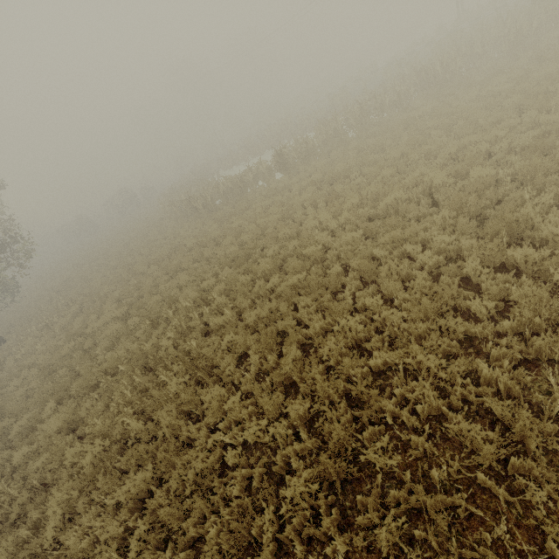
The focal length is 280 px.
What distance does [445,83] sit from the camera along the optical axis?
17078 millimetres

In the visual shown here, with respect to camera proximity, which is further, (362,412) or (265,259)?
(265,259)

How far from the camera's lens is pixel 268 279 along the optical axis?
986 cm

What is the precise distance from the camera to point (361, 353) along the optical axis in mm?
5891

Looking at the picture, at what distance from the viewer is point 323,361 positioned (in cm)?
618

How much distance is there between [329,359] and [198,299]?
5.40 metres

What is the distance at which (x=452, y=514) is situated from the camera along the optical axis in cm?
340

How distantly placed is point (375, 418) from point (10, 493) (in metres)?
8.62

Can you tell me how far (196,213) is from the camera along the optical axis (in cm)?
2092

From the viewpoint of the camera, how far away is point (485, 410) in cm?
417

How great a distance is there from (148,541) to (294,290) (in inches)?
232

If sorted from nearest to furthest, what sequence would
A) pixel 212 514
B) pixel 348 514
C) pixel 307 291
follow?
pixel 348 514 < pixel 212 514 < pixel 307 291

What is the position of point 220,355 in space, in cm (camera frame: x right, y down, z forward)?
(-156, 200, 739)

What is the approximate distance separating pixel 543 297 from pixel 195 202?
1968 cm

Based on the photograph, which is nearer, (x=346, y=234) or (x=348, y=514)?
(x=348, y=514)

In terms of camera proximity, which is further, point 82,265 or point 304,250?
point 82,265

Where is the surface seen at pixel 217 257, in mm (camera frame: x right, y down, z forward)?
(-2854, -1018, 12773)

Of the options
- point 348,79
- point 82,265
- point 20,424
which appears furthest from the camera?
point 348,79

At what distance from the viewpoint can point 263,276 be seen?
381 inches

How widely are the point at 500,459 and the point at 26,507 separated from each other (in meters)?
9.38
